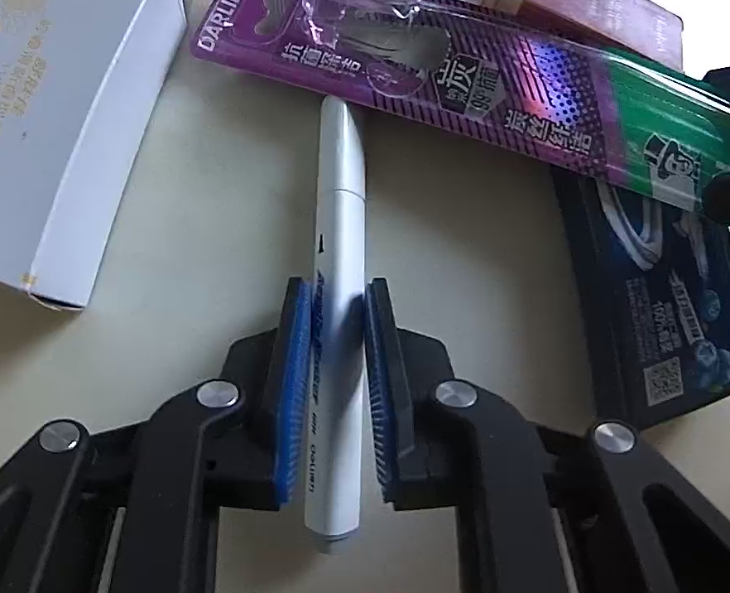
### From the viewpoint of this shot, is point x=146, y=70 under 30 centimetres away?
(A) No (B) Yes
B

### distance from point x=313, y=234 to point x=434, y=12?
(A) 7.2 centimetres (B) 4.9 centimetres
A

### Work out which of point x=568, y=246 and point x=673, y=231 is closer to the camera.
(A) point x=568, y=246 (B) point x=673, y=231
B

